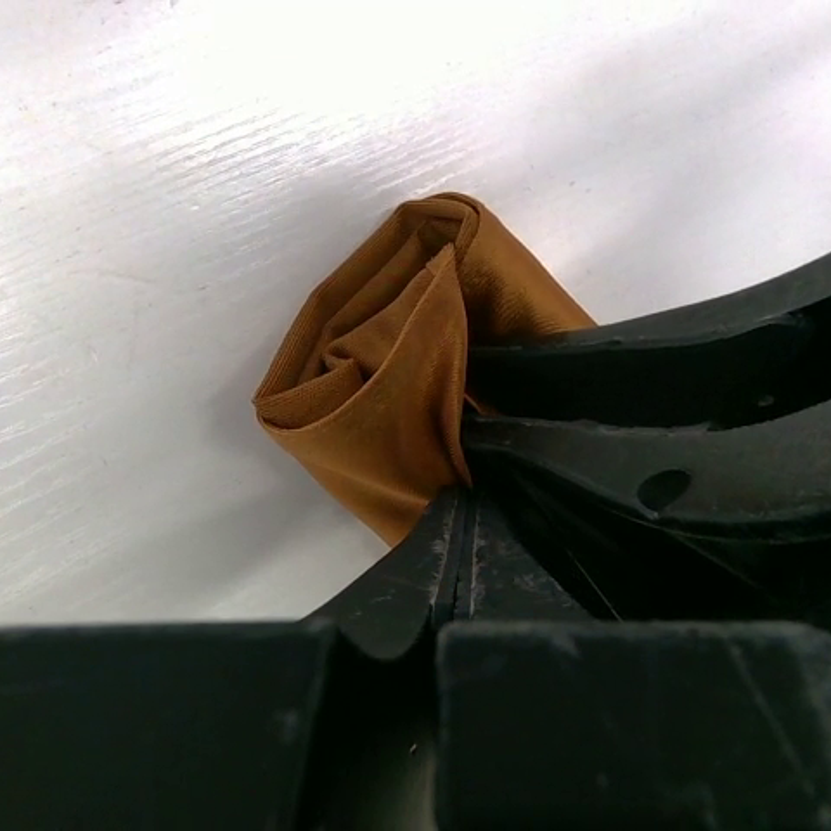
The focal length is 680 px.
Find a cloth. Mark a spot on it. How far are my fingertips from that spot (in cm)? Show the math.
Where the fingertips would meet: pixel (469, 499), depth ≈ 14.9 cm
Cloth: pixel (359, 397), depth ≈ 13.1 cm
Ahead = object depth - fingertip depth = 13.1 - 14.9 = -1.8 cm
Right of the fingertips ≈ -2.1 cm
Down from the fingertips ≈ -2.2 cm
Straight-line distance = √(ahead² + right² + down²) = √((-1.8)² + (-2.1)² + (-2.2)²) = 3.5 cm
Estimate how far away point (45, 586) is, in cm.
14.5
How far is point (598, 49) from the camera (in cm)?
18.6
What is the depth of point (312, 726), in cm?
3.6
